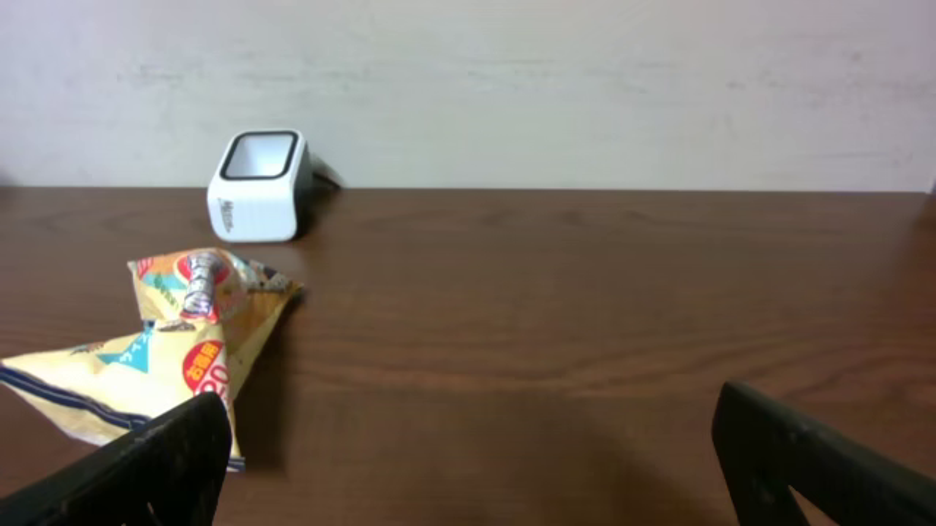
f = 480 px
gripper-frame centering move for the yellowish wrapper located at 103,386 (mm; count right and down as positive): (-174, 78)
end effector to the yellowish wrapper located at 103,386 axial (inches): 4.2
